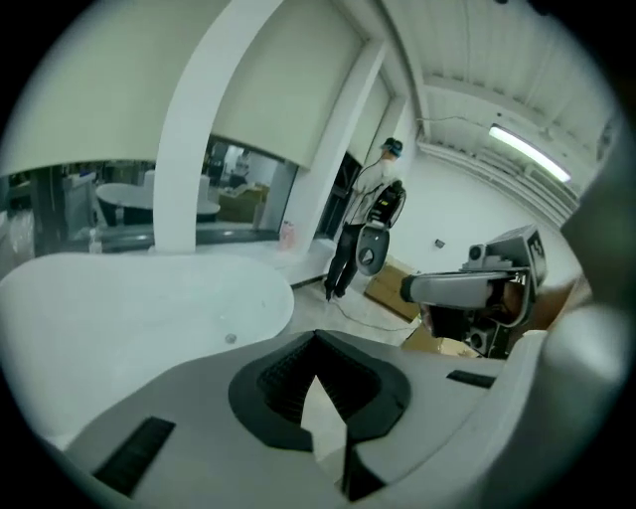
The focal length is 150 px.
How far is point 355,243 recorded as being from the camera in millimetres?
1367

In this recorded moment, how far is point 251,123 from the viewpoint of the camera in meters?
0.644

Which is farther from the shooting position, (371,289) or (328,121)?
(371,289)

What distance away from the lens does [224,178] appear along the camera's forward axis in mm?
880

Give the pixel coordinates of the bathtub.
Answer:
[130, 299]

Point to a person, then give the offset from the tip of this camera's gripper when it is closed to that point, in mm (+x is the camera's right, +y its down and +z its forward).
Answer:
(371,179), offset (434, -689, 1021)

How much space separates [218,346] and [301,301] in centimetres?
85.1

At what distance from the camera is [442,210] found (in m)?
2.279

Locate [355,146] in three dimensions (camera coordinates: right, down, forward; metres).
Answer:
(0.395, -1.158, 1.362)

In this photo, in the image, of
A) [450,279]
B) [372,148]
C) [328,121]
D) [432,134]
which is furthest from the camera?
[432,134]

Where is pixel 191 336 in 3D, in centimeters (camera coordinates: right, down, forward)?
(-69.7, 44.6, 62.3)

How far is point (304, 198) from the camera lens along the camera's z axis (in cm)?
120.7

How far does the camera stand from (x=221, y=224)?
1046 millimetres

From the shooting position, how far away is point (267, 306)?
77.1 cm

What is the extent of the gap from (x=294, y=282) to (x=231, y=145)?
1.270m

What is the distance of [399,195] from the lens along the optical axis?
1104mm

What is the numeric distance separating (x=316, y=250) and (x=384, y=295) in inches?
40.95

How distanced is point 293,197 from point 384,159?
0.867m

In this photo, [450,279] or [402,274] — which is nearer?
[450,279]
